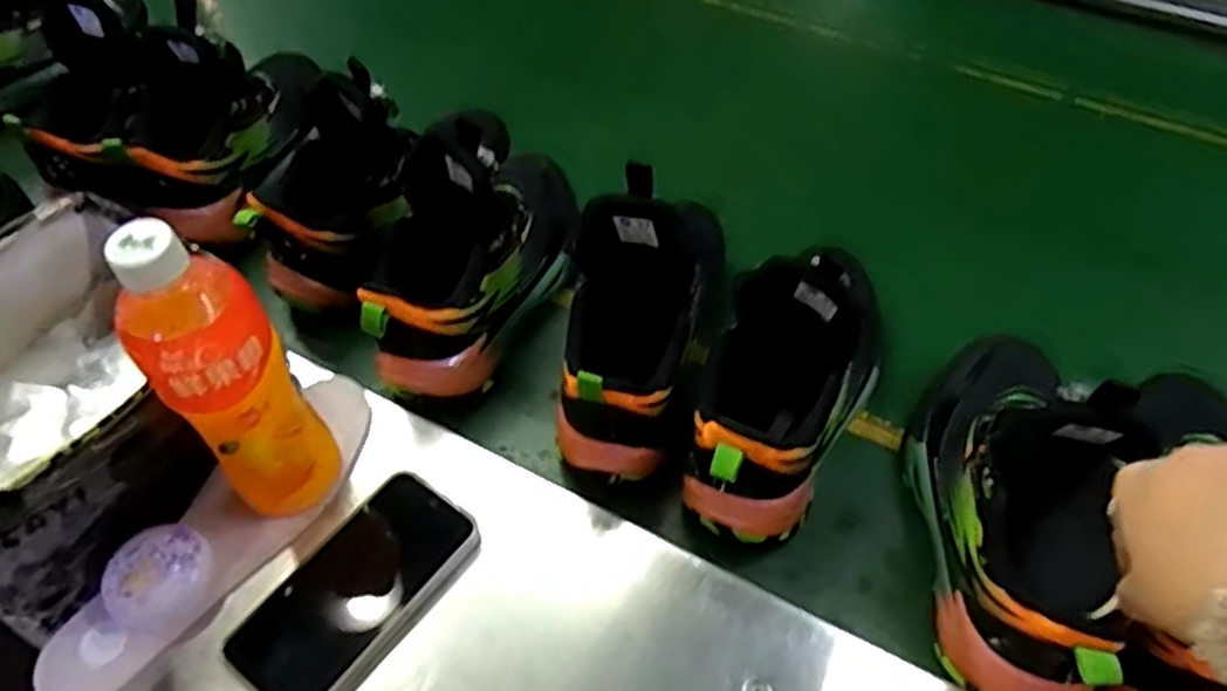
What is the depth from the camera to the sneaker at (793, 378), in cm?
54.5
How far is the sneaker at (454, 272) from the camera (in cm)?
62.9
